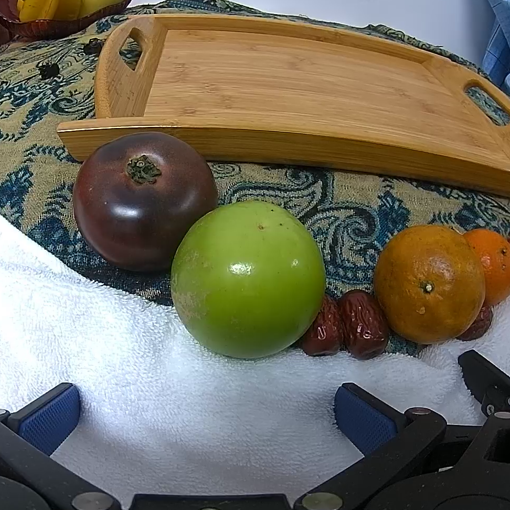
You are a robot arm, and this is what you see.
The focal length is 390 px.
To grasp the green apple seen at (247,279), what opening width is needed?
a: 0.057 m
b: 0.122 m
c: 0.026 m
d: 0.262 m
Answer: a: 0.057 m
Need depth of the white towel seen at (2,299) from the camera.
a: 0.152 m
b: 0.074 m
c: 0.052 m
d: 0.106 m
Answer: a: 0.152 m
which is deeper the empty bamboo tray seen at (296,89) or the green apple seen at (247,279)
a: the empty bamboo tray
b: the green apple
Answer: a: the empty bamboo tray
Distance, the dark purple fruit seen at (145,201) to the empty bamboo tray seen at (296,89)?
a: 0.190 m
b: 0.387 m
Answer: a: 0.190 m
